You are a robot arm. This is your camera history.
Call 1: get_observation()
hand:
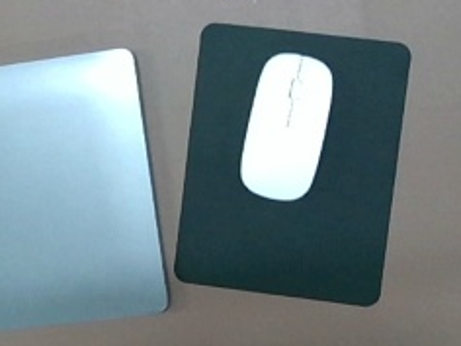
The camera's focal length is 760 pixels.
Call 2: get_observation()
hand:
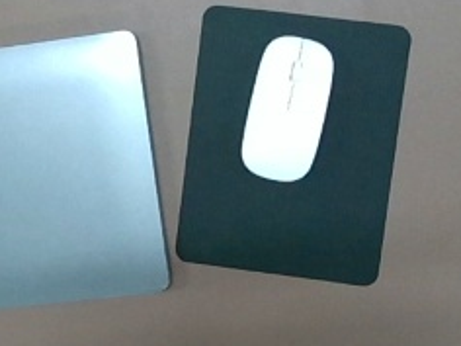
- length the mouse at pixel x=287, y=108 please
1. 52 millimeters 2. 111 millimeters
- 2. 111 millimeters
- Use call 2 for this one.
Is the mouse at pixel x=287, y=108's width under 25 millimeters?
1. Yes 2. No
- 2. No
